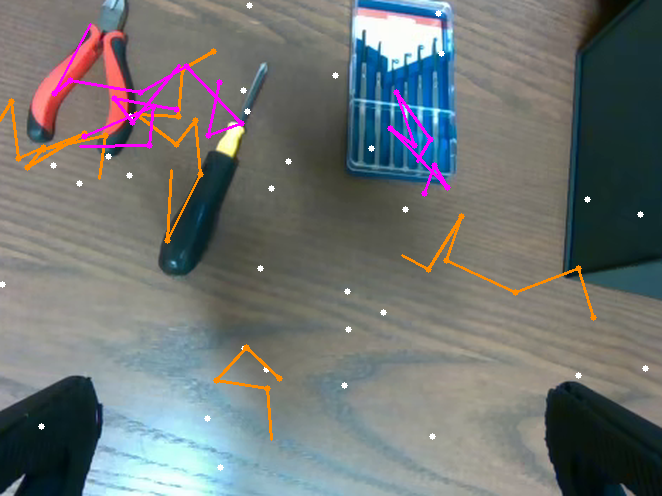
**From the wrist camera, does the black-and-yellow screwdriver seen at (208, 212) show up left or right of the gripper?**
left

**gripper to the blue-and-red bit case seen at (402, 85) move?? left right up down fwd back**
right: 52 mm; up: 31 mm; forward: 254 mm

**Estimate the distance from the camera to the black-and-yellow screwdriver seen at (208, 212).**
roughly 266 mm

